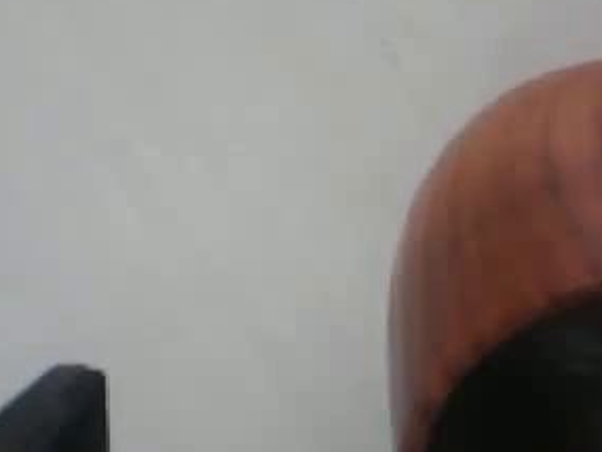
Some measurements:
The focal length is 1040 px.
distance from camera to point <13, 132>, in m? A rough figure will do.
0.20

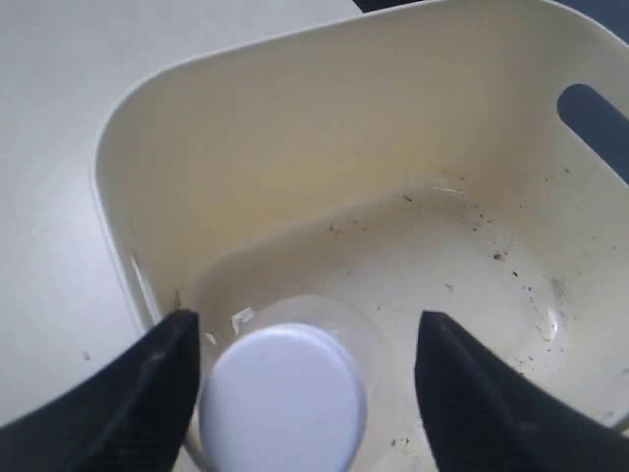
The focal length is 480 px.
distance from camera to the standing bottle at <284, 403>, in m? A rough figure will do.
0.10

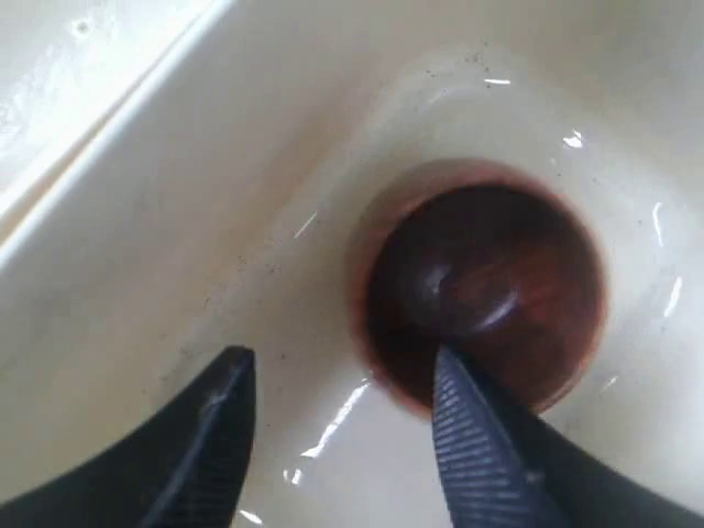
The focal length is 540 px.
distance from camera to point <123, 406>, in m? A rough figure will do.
0.22

